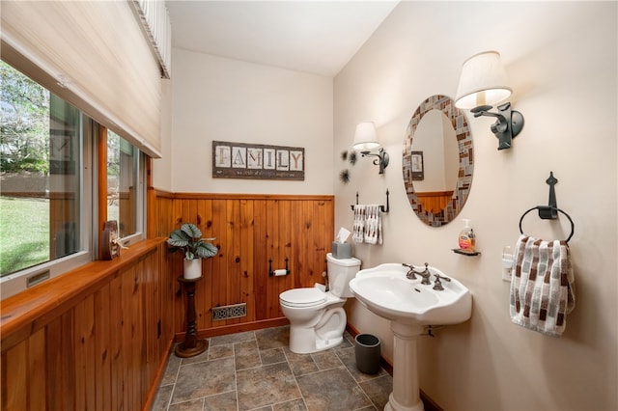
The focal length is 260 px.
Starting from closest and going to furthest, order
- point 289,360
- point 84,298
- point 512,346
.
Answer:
point 84,298 < point 512,346 < point 289,360

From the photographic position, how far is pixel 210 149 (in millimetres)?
2637

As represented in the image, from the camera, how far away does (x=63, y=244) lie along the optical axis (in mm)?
990

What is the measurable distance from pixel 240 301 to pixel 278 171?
4.73 ft

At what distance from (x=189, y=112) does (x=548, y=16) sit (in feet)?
8.69

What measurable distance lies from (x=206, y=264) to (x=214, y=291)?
291 mm

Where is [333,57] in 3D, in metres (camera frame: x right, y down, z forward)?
(0.25, -1.53, 2.65)

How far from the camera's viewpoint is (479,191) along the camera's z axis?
1.35 metres

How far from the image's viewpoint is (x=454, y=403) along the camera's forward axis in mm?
1506

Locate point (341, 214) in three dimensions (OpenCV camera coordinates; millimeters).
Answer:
(361, 102, 2873)

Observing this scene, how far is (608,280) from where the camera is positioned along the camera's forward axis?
0.90 meters

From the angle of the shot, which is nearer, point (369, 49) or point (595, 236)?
point (595, 236)

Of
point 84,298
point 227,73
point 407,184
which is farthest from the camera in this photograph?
point 227,73

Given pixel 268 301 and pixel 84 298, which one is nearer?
pixel 84 298

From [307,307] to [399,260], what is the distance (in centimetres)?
89

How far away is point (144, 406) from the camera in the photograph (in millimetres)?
1567

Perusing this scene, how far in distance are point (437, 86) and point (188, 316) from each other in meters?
2.68

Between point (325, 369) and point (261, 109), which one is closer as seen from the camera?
point (325, 369)

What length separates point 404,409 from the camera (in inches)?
58.7

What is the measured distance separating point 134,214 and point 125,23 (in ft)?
3.82

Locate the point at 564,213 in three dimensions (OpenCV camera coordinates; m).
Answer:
(0.99, 0.03, 1.00)

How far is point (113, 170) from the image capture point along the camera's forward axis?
55.4 inches

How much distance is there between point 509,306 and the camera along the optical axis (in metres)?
1.19
